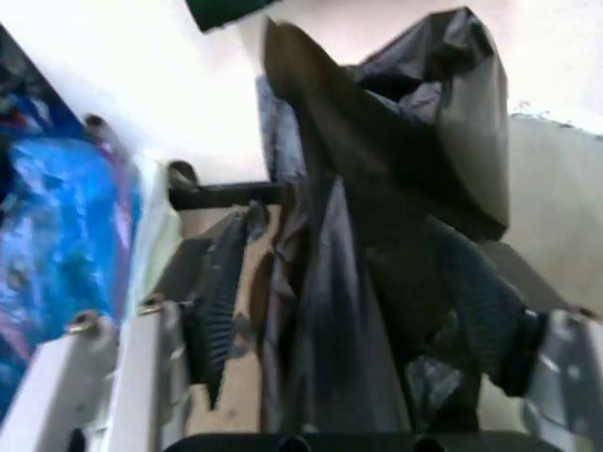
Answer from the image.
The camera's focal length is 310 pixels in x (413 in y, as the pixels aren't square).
estimated depth of the point at <33, 348>	0.446 m.
estimated depth of the point at <24, 174>	0.500 m.
estimated depth of the point at <92, 301>	0.461 m.
